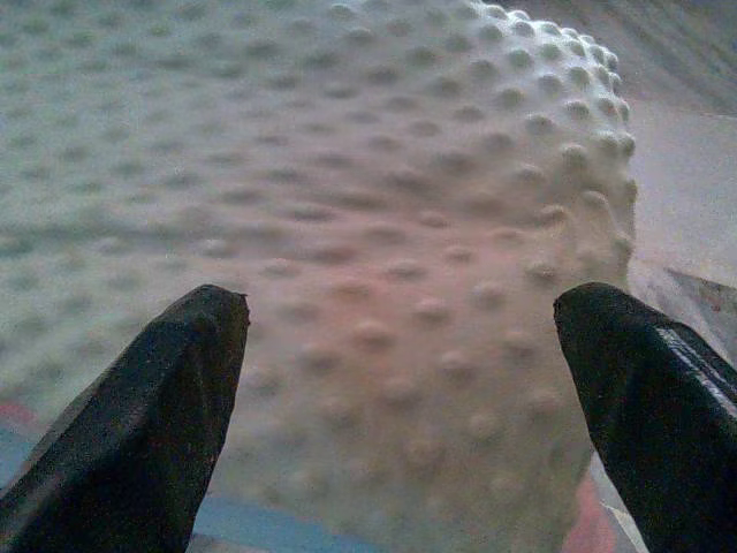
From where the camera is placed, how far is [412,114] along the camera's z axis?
0.168m

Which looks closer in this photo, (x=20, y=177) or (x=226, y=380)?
(x=226, y=380)

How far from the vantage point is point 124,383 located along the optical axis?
0.064 m

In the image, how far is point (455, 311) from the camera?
13.4 centimetres

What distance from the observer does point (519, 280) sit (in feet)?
0.455

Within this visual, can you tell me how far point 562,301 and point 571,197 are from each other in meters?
0.066

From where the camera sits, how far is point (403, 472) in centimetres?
11.9

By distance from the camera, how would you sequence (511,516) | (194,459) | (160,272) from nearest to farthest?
(194,459) < (511,516) < (160,272)

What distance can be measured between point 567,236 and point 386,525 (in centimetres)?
10.0

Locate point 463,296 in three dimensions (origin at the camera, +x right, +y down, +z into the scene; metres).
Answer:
(0.027, 0.007, 0.136)

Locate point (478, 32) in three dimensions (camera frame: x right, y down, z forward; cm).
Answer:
(4.3, -9.5, 18.6)

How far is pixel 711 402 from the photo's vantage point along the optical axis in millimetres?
60

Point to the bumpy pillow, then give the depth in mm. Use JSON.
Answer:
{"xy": [380, 255], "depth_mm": 146}

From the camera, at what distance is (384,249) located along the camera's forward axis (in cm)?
14.7

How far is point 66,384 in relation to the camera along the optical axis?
0.128 meters

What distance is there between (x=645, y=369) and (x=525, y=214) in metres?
0.088

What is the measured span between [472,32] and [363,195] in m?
0.087

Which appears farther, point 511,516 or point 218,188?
point 218,188
